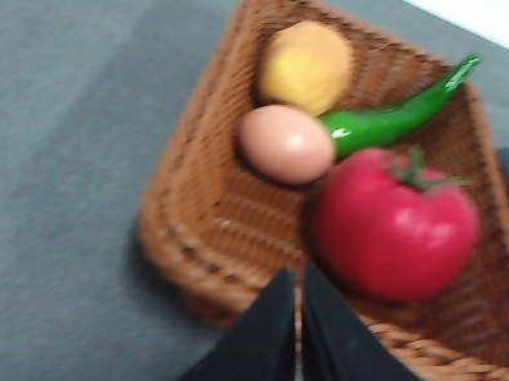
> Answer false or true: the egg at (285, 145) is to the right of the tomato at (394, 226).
False.
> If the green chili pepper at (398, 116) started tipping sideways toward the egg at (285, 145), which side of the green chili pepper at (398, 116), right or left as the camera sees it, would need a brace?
Left.
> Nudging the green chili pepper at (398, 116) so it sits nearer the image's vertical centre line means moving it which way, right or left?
Left.
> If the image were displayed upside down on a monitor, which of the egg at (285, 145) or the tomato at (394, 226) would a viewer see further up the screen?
The tomato.
